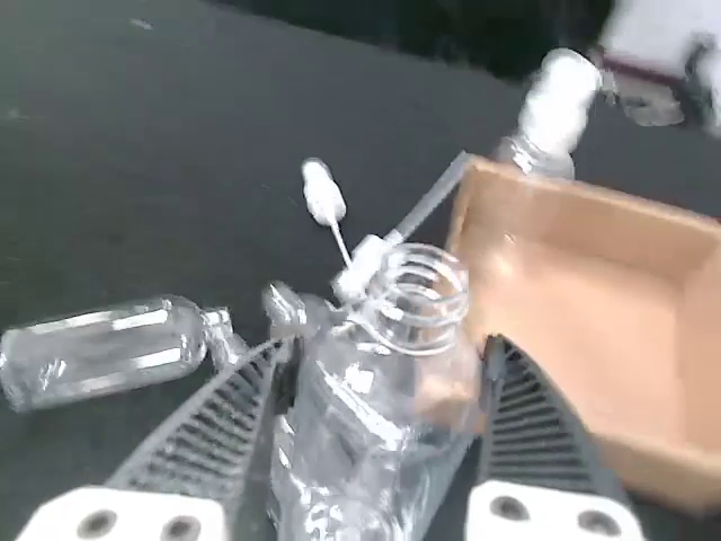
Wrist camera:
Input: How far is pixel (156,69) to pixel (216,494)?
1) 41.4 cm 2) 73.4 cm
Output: 1) 41.4 cm
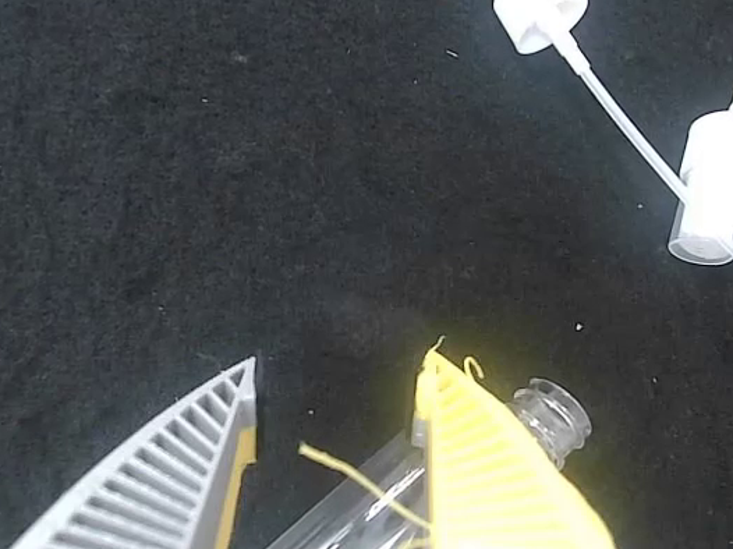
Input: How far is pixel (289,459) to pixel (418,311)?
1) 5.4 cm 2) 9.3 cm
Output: 1) 5.4 cm
